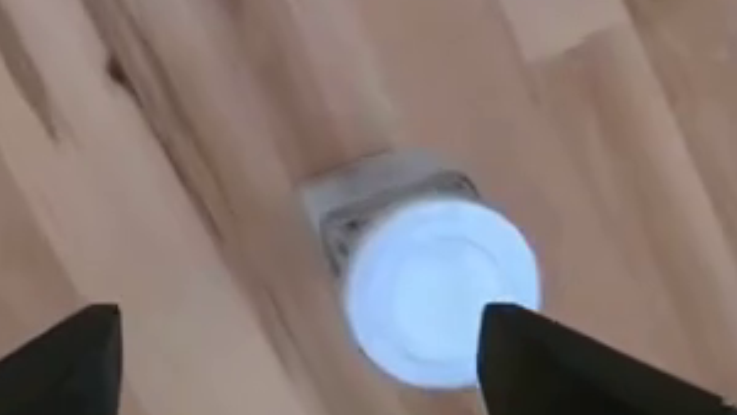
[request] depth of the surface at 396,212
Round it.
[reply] approximately 19 centimetres
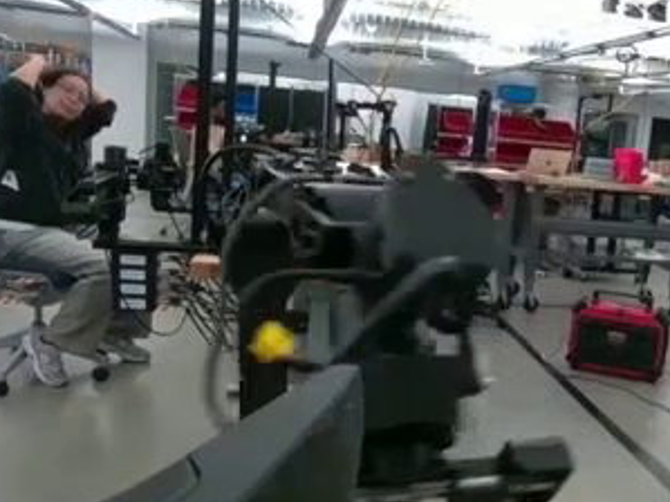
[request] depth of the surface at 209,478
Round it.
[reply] approximately 7 centimetres
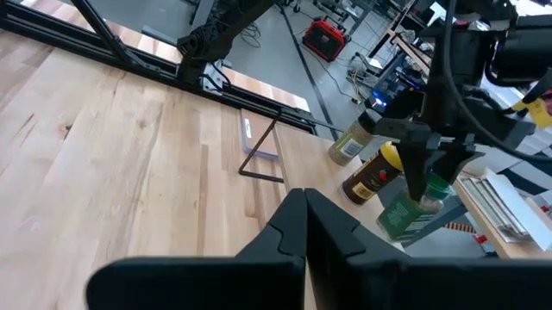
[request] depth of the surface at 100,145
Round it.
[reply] approximately 47 centimetres
